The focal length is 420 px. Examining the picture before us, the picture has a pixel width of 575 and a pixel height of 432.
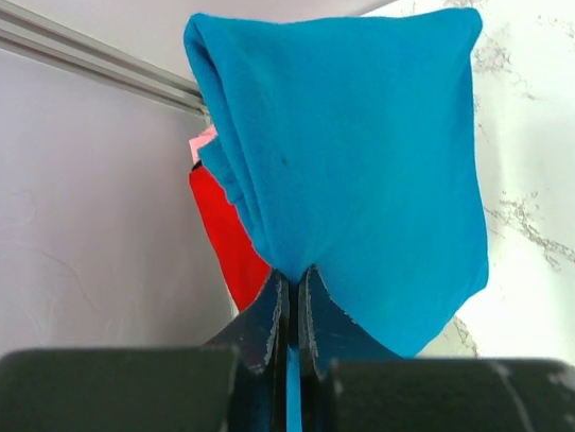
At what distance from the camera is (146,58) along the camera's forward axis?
19.43 inches

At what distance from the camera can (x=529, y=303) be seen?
1.235ft

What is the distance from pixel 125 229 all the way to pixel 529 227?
1.359 ft

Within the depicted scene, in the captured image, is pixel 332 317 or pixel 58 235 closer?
pixel 332 317

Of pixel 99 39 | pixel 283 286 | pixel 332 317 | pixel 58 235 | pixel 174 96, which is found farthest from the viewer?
pixel 174 96

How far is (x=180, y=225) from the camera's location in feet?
1.767

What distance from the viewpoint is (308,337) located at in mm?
83

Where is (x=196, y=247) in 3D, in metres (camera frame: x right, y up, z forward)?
(-0.120, -0.042, 0.556)

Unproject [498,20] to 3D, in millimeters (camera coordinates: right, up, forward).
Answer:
(204, 189, 394)

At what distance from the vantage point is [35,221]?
38.1 centimetres

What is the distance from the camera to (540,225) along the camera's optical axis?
374mm

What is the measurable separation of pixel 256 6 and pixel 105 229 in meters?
0.280

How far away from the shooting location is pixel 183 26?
441 millimetres

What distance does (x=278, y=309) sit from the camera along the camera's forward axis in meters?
0.099

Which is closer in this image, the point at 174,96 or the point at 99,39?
the point at 99,39

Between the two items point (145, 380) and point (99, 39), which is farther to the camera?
point (99, 39)

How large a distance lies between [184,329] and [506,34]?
1.559 feet

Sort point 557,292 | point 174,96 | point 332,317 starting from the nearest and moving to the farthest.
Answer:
point 332,317 → point 557,292 → point 174,96

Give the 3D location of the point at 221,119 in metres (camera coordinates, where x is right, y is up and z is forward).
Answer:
(-0.021, 0.031, 0.134)

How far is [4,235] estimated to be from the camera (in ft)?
1.167

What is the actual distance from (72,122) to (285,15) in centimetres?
25.2

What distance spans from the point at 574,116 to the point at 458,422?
1.397 feet
